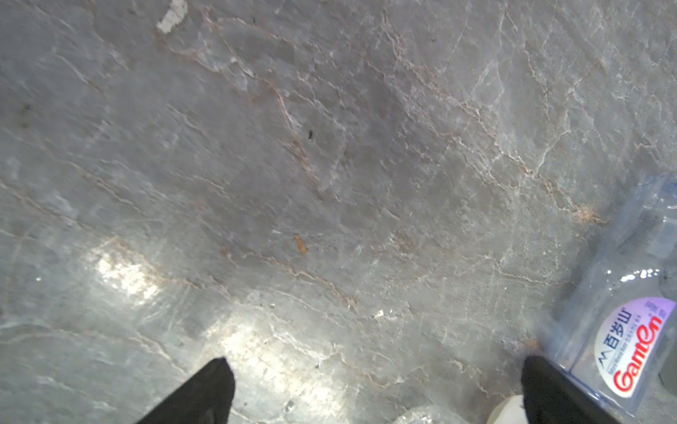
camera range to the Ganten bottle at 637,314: 159mm
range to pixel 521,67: 169mm
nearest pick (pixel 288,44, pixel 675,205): pixel 288,44
